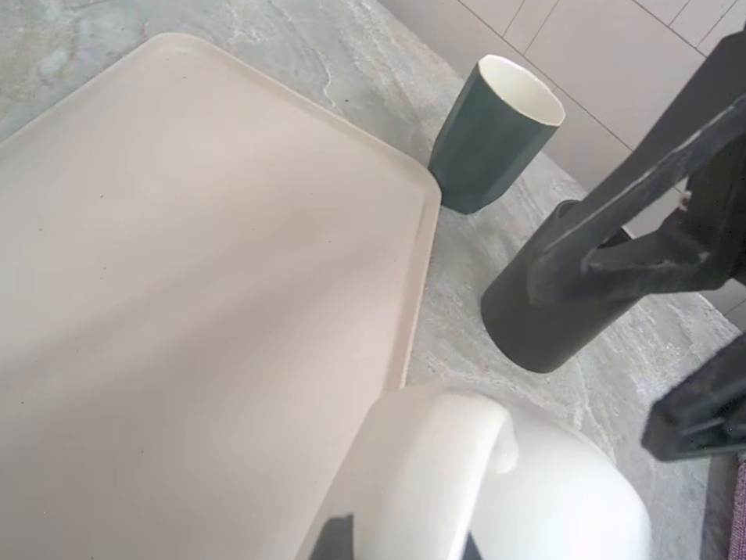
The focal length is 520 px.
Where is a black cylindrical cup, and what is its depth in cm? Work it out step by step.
Location: (503, 119)
Edge pixels: (450, 111), (525, 166)
Size in the image = √((525 - 450)² + (166 - 111)²) = 93 px
Actual size ≈ 7.5 cm
Distance = focal length · actual size / size in the image = 520 · 7.5 / 93 = 41.9 cm
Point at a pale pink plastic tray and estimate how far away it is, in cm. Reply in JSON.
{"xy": [44, 409], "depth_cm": 23.6}
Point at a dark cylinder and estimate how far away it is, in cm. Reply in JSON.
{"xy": [535, 334], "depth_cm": 37.6}
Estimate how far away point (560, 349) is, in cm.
38.0
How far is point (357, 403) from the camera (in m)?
0.308
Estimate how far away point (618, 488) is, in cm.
11.8
